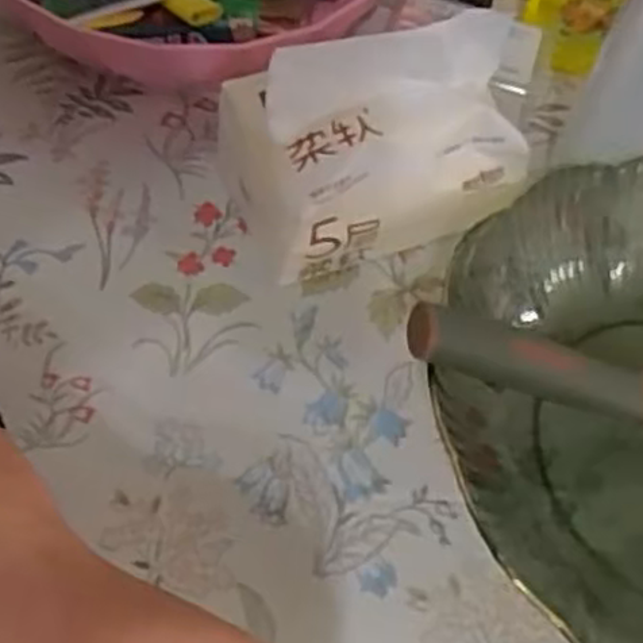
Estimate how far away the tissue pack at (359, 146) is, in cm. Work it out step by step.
Opposite edges: (219, 154), (536, 59)
Actual size ~ 15.4 cm
Apparent size = sqrt((536 - 219)**2 + (154 - 59)**2) = 331 px
Focal length ~ 890 px
Distance from the camera = focal length * actual size / apparent size = 890 * 15.4 / 331 = 41.4 cm
